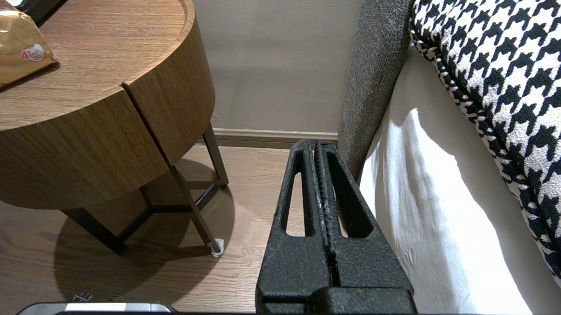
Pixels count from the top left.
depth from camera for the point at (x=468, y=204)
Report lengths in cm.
23.3 centimetres.
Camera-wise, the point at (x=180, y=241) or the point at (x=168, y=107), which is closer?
The point at (x=168, y=107).
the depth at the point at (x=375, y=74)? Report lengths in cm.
34.8 centimetres.
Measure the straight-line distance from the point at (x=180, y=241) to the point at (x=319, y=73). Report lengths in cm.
60.7 centimetres.
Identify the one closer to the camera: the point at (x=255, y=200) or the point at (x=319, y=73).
The point at (x=319, y=73).
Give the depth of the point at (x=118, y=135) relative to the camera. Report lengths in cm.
31.7 centimetres.
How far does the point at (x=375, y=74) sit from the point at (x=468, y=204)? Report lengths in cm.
18.8 centimetres.
